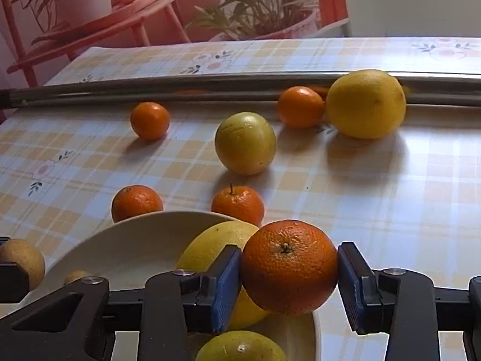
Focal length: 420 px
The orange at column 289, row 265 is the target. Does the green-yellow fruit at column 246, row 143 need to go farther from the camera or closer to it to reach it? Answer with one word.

closer

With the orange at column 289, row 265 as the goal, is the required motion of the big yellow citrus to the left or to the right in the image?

left

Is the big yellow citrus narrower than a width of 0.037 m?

nope

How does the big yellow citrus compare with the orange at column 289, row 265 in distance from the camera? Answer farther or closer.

farther

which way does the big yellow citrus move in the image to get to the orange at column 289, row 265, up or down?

down

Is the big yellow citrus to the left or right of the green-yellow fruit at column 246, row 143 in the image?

right

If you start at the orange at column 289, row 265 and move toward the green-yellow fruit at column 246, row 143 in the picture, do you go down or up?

up

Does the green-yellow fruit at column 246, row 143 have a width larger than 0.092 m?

nope

